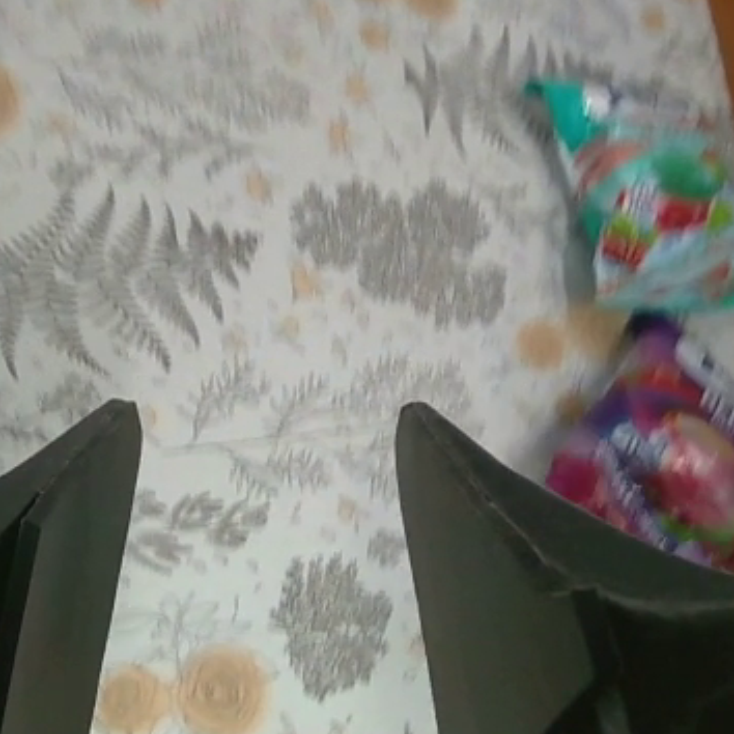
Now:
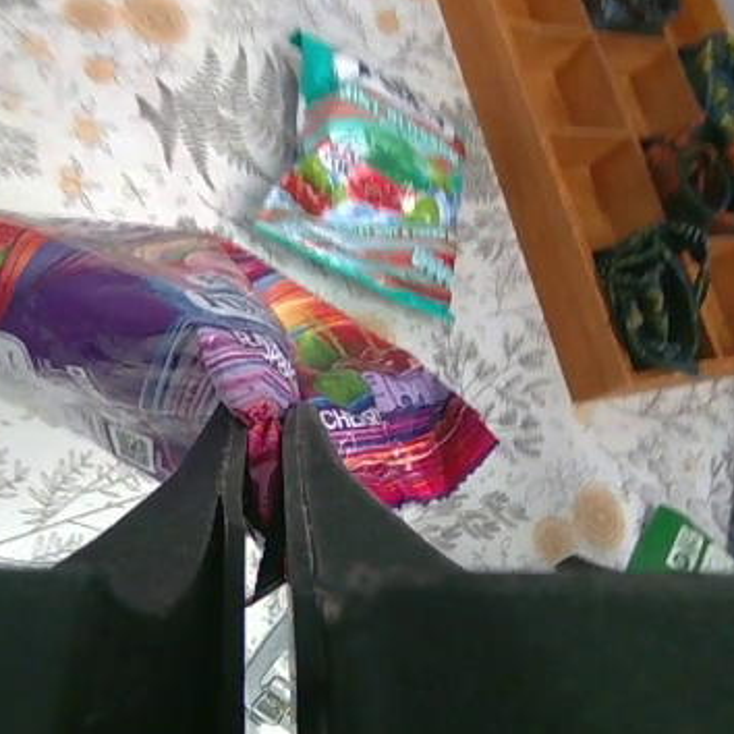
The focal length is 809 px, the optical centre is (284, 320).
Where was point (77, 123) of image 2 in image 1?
[348, 81]
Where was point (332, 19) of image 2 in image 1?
[597, 13]
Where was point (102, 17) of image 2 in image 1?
out of view
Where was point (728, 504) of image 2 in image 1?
out of view
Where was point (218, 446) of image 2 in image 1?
on the gripper
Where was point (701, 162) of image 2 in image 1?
out of view
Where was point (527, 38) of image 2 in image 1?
out of view
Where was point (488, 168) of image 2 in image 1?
out of view
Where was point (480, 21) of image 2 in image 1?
out of view
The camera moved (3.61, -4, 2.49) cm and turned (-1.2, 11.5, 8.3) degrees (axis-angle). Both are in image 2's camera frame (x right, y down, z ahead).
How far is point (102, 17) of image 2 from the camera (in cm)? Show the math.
Match in image 1: out of view, so can't triangulate
Estimated depth ≈ 47.9 cm
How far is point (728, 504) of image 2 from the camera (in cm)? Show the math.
Match in image 1: out of view, so can't triangulate
Estimated depth ≈ 54.1 cm
